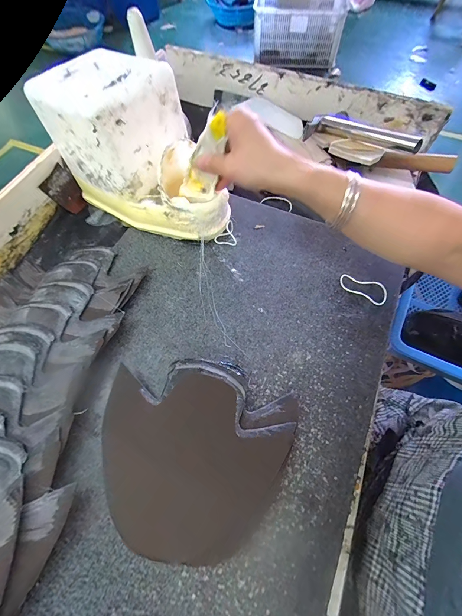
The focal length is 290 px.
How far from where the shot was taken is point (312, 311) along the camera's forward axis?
14.69 inches

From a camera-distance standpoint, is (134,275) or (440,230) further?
(134,275)

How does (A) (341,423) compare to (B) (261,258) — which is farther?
(B) (261,258)

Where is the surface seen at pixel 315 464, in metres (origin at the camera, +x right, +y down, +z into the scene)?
(0.087, 0.161, 0.293)

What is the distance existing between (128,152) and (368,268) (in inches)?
14.02

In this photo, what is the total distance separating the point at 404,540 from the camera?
0.242m

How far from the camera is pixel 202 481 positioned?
0.281m

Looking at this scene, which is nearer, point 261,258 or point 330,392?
point 330,392

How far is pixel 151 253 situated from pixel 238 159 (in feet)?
0.632

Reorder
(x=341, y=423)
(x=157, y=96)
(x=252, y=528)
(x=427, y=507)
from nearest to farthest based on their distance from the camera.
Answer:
(x=427, y=507) < (x=252, y=528) < (x=341, y=423) < (x=157, y=96)

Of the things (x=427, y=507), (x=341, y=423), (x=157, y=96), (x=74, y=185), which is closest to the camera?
(x=427, y=507)

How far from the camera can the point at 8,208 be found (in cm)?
40.7

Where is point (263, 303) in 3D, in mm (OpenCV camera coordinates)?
(44, -6, 379)

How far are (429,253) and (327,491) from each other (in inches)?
10.53

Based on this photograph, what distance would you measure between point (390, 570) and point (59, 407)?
0.345 m

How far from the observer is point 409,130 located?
51.3 centimetres

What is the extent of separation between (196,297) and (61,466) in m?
0.237

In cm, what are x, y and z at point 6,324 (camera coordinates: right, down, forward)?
(-28.2, 2.1, 36.0)

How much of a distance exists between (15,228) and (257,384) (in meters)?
0.418

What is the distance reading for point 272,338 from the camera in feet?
1.169

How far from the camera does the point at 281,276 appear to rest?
0.398 metres

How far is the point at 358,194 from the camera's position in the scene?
301 mm

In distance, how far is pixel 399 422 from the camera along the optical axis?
0.402 m
